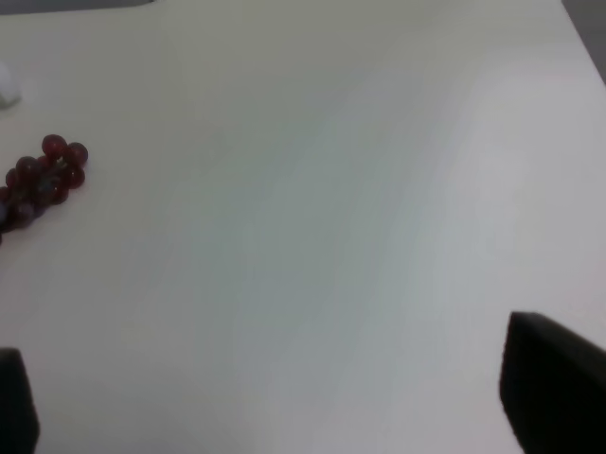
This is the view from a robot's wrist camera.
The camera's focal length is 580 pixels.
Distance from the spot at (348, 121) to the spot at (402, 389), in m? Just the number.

0.243

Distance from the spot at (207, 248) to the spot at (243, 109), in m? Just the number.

0.150

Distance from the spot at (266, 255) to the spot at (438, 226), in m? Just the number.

0.134

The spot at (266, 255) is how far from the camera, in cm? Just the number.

43.4

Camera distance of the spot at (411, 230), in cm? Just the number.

44.5

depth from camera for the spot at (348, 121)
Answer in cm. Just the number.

51.1

